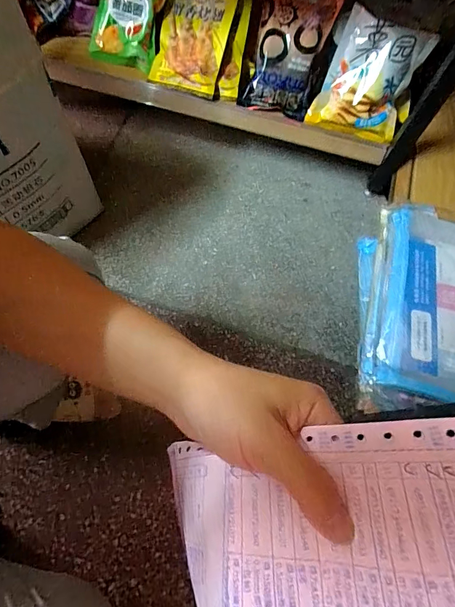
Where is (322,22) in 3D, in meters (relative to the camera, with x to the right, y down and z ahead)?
(0.182, -0.547, 0.668)

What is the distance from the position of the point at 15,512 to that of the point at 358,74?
954 millimetres

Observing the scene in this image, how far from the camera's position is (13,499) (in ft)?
1.954

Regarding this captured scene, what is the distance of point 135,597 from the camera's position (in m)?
0.574

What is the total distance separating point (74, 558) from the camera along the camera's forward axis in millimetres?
578

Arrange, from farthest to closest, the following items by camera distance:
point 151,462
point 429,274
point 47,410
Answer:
point 151,462 > point 47,410 > point 429,274

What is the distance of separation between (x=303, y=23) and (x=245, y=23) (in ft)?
0.378

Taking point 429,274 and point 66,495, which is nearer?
point 429,274

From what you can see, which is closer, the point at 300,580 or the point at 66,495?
the point at 300,580

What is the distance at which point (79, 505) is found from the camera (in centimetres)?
60.6

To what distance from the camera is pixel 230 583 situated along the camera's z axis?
0.187 m

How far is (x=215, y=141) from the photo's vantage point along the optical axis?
818 mm

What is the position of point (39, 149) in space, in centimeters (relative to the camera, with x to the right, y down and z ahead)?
(-28.9, -23.9, 52.5)

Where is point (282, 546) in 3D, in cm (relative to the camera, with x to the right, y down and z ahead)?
(2.4, 11.1, 18.5)

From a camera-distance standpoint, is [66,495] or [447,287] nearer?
[447,287]

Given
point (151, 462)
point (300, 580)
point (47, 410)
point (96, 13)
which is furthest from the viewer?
point (96, 13)

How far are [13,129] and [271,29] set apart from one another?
52.8 centimetres

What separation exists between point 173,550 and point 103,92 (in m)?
0.874

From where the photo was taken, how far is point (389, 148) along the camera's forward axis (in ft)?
2.367

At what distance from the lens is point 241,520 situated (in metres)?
0.196

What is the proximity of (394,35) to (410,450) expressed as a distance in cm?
73.7

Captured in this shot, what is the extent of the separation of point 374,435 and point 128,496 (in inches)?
21.35

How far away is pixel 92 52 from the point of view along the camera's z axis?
2.383 ft
